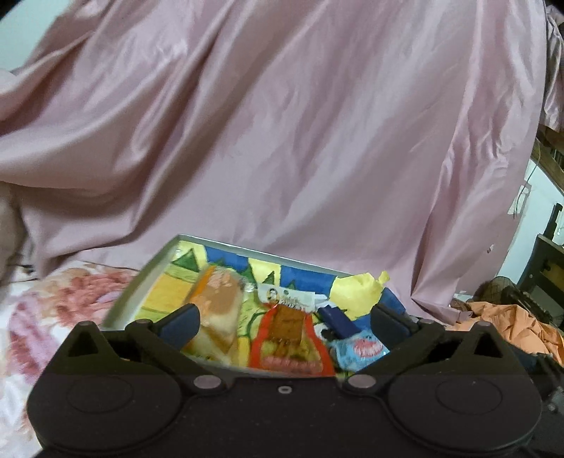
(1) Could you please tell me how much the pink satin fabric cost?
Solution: I'm sorry, but the fabric's price can't be told from the photo.
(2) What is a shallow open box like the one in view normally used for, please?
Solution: Holding and organising small items.
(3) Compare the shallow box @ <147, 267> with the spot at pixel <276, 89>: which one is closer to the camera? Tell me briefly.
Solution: It looks like the shallow box @ <147, 267> is nearer.
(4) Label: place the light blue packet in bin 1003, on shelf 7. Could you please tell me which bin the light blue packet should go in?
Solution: The light blue packet should go in bin 1003.
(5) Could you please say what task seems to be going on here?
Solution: The gripper seems to be picking up or placing small packaged items in a shallow box.
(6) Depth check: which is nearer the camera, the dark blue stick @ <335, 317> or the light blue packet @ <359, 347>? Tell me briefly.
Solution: The light blue packet, by the look of it.
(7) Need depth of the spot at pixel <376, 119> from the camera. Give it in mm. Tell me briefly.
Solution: Around 393 mm.
